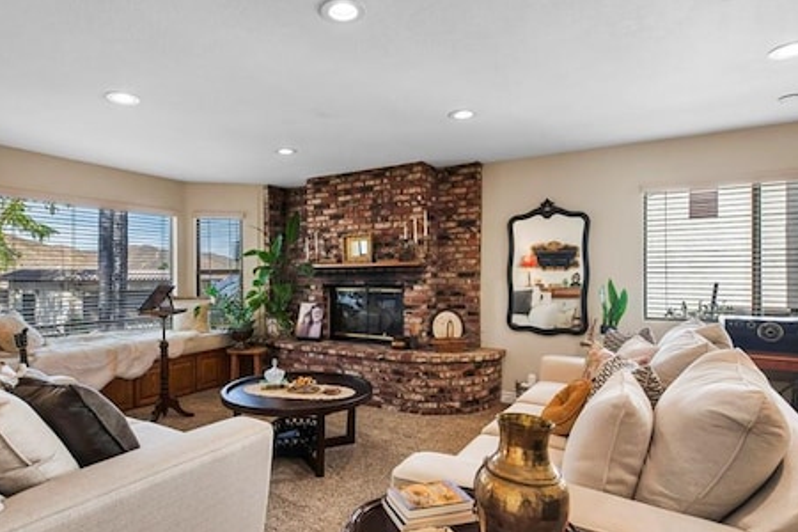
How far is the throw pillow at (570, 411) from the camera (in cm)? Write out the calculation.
Endpoints: (584, 378), (553, 434)
True span ≈ 28.2 cm
Apparent span = √((584 − 553)² + (434 − 378)²) = 64 px
Focal length ≈ 480 px
Distance = focal length × true span / apparent span = 480 × 28.2 / 64 = 211.5 cm
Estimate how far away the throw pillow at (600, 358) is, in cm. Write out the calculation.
Endpoints: (608, 349), (583, 377)
True span ≈ 22.3 cm
Apparent span = √((608 − 583)² + (377 − 349)²) = 38 px
Distance = focal length × true span / apparent span = 480 × 22.3 / 38 = 281.7 cm
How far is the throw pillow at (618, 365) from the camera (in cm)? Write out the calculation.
Endpoints: (592, 378), (664, 388)
True span ≈ 30.7 cm
Apparent span = √((664 − 592)² + (388 − 378)²) = 73 px
Distance = focal length × true span / apparent span = 480 × 30.7 / 73 = 201.9 cm
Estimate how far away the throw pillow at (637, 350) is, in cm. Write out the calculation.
Endpoints: (624, 342), (652, 359)
True span ≈ 18.9 cm
Apparent span = √((652 − 624)² + (359 − 342)²) = 33 px
Distance = focal length × true span / apparent span = 480 × 18.9 / 33 = 274.9 cm
